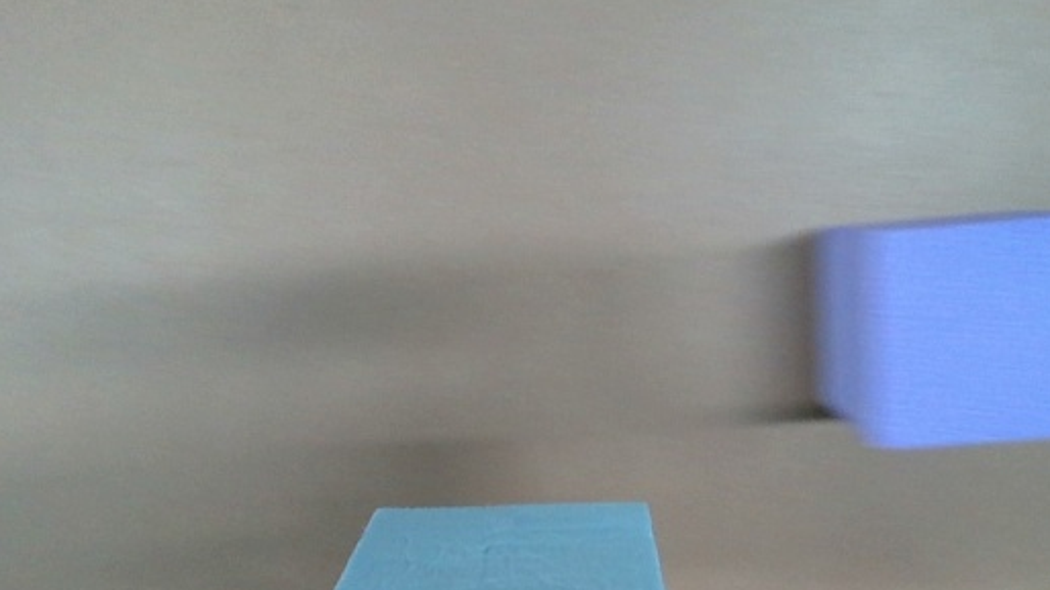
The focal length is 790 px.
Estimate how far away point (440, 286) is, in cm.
28.0
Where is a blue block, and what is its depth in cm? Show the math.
Location: (969, 331)
Endpoints: (967, 219), (976, 441)
Apparent size = √((976 - 967)² + (441 - 219)²) = 222 px
True size ≈ 5.9 cm
Distance = focal length · true size / apparent size = 790 · 5.9 / 222 = 21.0 cm
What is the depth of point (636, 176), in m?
0.265
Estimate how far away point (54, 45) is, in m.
0.269
